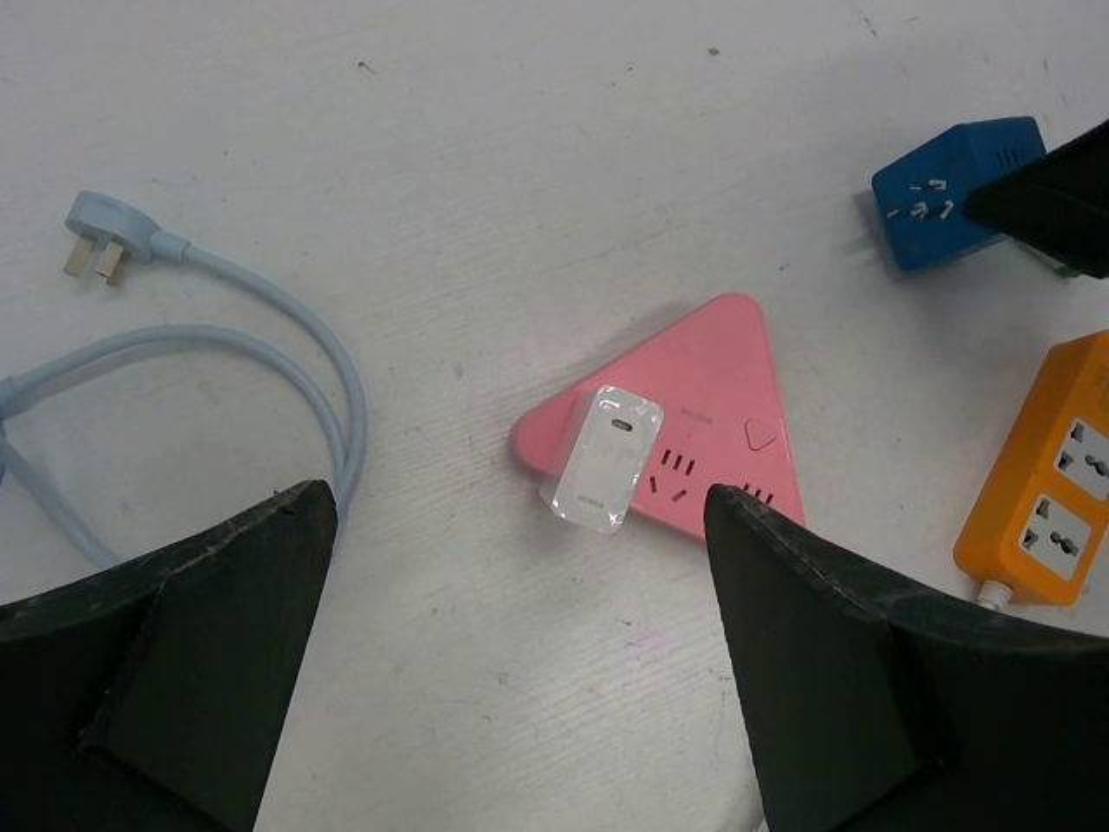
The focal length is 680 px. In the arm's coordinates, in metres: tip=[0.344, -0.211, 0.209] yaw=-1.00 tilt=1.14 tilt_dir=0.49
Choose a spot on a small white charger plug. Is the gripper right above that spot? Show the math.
Small white charger plug: at (605, 458)
Spot straight below the gripper: (462, 551)
Error right in the picture ~ 0.048 m
Error up in the picture ~ 0.031 m
Picture right, in the arm's axes = (cos(yaw), sin(yaw)) = (cos(-1.00), sin(-1.00)) = (0.540, -0.841)
Picture up, in the arm's axes = (-sin(yaw), cos(yaw)) = (0.841, 0.540)
Move = error right * picture right + error up * picture up = 0.048 * (0.540, -0.841) + 0.031 * (0.841, 0.540) = (0.052, -0.024) m
Goal = tip + move = (0.344, -0.211) + (0.052, -0.024) = (0.396, -0.235) m
Distance to move = sqrt(0.052**2 + (-0.024)**2) = 0.057 m
Lined up (within 0.02 m)? 0.057 >= 0.02, so no
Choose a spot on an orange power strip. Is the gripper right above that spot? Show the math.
Orange power strip: at (1049, 470)
Spot straight below the gripper: (462, 551)
Error right in the picture ~ 0.304 m
Error up in the picture ~ 0.044 m
Picture right, in the arm's axes = (cos(yaw), sin(yaw)) = (cos(-1.00), sin(-1.00)) = (0.540, -0.841)
Picture up, in the arm's axes = (-sin(yaw), cos(yaw)) = (0.841, 0.540)
Move = error right * picture right + error up * picture up = 0.304 * (0.540, -0.841) + 0.044 * (0.841, 0.540) = (0.201, -0.232) m
Goal = tip + move = (0.344, -0.211) + (0.201, -0.232) = (0.545, -0.443) m
Distance to move = sqrt(0.201**2 + (-0.232)**2) = 0.307 m
Lined up (within 0.02 m)? 0.307 >= 0.02, so no
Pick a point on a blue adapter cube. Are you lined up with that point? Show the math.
Blue adapter cube: at (945, 189)
Spot straight below the gripper: (462, 551)
Error right in the picture ~ 0.239 m
Error up in the picture ~ 0.184 m
Picture right, in the arm's axes = (cos(yaw), sin(yaw)) = (cos(-1.00), sin(-1.00)) = (0.540, -0.841)
Picture up, in the arm's axes = (-sin(yaw), cos(yaw)) = (0.841, 0.540)
Move = error right * picture right + error up * picture up = 0.239 * (0.540, -0.841) + 0.184 * (0.841, 0.540) = (0.284, -0.102) m
Goal = tip + move = (0.344, -0.211) + (0.284, -0.102) = (0.628, -0.313) m
Distance to move = sqrt(0.284**2 + (-0.102)**2) = 0.302 m
Lined up (within 0.02 m)? 0.302 >= 0.02, so no
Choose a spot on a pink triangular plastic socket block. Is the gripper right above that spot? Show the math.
Pink triangular plastic socket block: at (702, 390)
Spot straight below the gripper: (462, 551)
Error right in the picture ~ 0.108 m
Error up in the picture ~ 0.073 m
Picture right, in the arm's axes = (cos(yaw), sin(yaw)) = (cos(-1.00), sin(-1.00)) = (0.540, -0.841)
Picture up, in the arm's axes = (-sin(yaw), cos(yaw)) = (0.841, 0.540)
Move = error right * picture right + error up * picture up = 0.108 * (0.540, -0.841) + 0.073 * (0.841, 0.540) = (0.120, -0.051) m
Goal = tip + move = (0.344, -0.211) + (0.120, -0.051) = (0.464, -0.262) m
Distance to move = sqrt(0.120**2 + (-0.051)**2) = 0.130 m
Lined up (within 0.02 m)? 0.130 >= 0.02, so no
